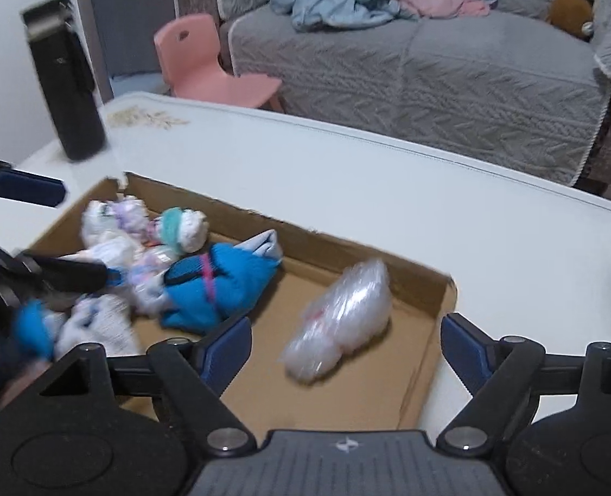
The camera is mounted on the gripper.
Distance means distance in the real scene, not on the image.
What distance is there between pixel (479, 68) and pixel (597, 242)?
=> approx 72.9 centimeters
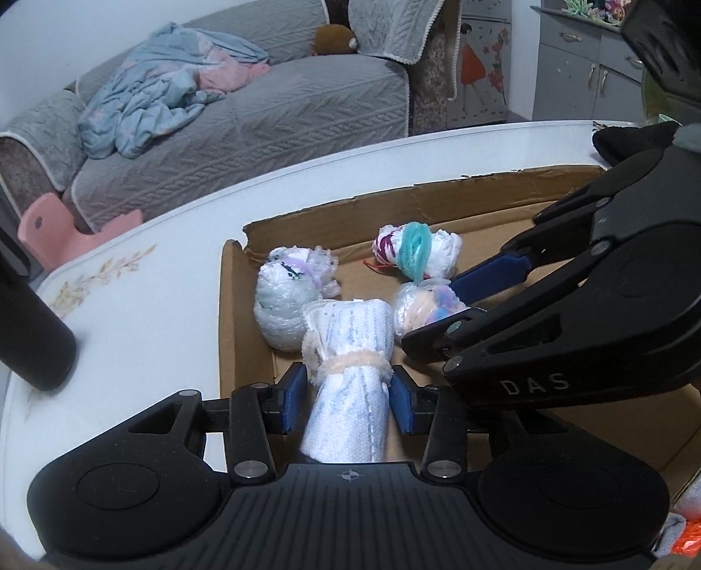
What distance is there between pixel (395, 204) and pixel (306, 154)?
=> approx 81.8 centimeters
